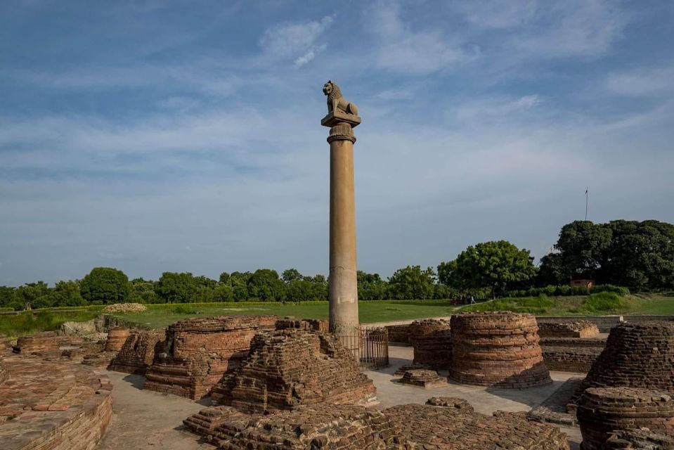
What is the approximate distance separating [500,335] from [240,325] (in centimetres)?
683

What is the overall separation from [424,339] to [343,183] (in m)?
5.53

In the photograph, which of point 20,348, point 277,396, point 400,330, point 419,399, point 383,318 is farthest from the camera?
point 383,318

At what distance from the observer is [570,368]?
1385 centimetres

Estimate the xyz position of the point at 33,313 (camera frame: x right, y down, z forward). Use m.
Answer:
(-19.98, 5.85, 30.08)

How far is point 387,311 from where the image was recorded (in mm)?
36469

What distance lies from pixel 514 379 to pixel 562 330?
822 cm

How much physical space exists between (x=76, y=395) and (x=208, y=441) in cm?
237

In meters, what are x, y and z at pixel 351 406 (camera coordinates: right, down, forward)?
(0.19, 2.47, 6.23)

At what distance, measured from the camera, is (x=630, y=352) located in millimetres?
8844

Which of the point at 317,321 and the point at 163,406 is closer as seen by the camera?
the point at 163,406

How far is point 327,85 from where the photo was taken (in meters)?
14.9

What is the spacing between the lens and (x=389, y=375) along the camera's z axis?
13.6 m

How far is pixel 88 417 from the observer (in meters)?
6.71

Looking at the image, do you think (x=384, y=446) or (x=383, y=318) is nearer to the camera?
(x=384, y=446)

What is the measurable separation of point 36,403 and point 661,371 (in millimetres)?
10585

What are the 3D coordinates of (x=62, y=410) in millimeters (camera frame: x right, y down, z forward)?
(-3822, 2592, 6371)

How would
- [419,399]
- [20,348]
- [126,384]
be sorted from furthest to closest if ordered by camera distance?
1. [20,348]
2. [126,384]
3. [419,399]

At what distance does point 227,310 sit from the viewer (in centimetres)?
3881

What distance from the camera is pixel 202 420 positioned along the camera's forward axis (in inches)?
310

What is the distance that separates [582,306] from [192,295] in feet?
137

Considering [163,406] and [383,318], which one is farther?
[383,318]

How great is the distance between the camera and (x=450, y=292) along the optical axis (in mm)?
75812
